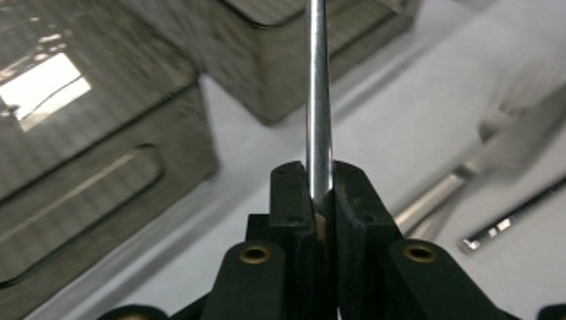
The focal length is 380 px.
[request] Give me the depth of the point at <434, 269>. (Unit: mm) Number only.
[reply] 65
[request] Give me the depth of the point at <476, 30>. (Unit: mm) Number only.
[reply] 289
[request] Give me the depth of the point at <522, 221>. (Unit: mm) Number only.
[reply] 205
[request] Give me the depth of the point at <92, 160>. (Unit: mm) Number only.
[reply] 144
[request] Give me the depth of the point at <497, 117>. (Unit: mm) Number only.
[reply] 243
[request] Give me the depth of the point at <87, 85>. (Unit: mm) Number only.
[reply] 259
